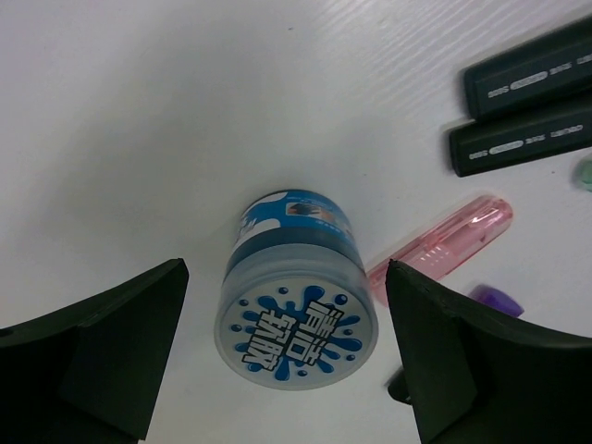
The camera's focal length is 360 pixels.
Q1. farther from camera: point [215, 40] than point [76, 339]? Return a boolean.
A1. true

Q2. How far is point [468, 136] located from point [53, 288] (cm)?
A2. Somewhere around 24 centimetres.

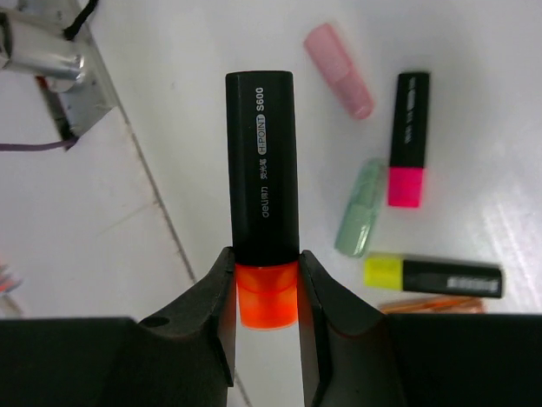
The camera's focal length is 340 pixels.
Q3. farther from camera: point [297, 297] than point [359, 214]? Return a boolean.
A3. false

Q4. How far is point [374, 163] located from point [297, 297] (cm)?
A4. Somewhere around 19 centimetres.

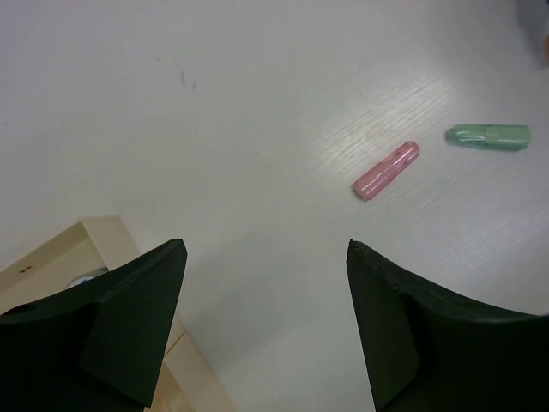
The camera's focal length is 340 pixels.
Q5. How far is point [73, 188] located from point [509, 63] (cm)?
A5. Somewhere around 53 centimetres.

